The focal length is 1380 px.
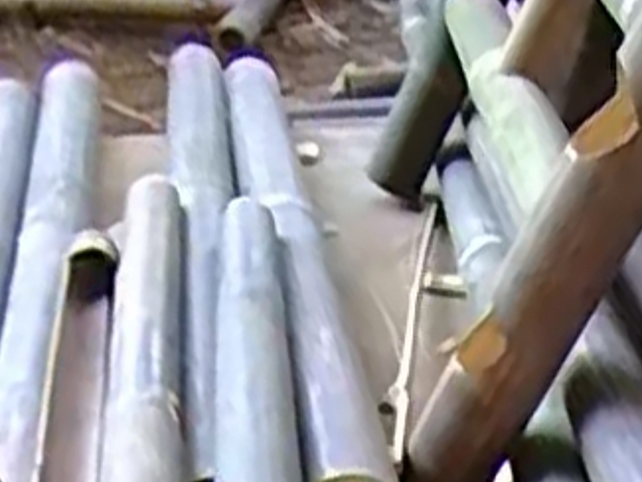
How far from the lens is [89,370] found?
1054 mm

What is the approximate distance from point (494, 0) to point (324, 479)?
26.40 inches

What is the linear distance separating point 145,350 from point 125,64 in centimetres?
147.2

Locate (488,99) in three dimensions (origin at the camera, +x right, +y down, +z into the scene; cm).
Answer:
(13.4, -11.3, 109.5)

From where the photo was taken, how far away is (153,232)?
50.07 inches

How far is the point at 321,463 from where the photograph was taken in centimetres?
93.2

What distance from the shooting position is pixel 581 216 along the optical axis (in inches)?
34.38

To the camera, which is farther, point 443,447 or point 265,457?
point 443,447

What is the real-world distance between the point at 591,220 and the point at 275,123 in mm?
844

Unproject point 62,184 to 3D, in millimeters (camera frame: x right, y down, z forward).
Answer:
(-252, -55, 1358)

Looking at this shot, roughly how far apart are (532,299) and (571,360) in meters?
0.082

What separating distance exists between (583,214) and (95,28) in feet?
6.026

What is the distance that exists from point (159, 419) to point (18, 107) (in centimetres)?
72.9

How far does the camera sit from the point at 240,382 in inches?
38.14

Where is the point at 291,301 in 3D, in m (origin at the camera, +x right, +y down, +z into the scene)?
(-0.024, 0.048, 1.108)

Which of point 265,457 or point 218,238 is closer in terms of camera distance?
point 265,457

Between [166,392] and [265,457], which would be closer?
[265,457]

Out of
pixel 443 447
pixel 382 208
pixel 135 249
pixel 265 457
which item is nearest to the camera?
pixel 265 457

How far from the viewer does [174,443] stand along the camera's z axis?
949 millimetres

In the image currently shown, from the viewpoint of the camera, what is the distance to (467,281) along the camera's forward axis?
126.5 centimetres

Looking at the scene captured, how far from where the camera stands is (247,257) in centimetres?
116.6

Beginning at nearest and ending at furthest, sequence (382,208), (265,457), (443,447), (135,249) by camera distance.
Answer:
(265,457) < (443,447) < (135,249) < (382,208)

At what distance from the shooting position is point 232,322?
1034mm
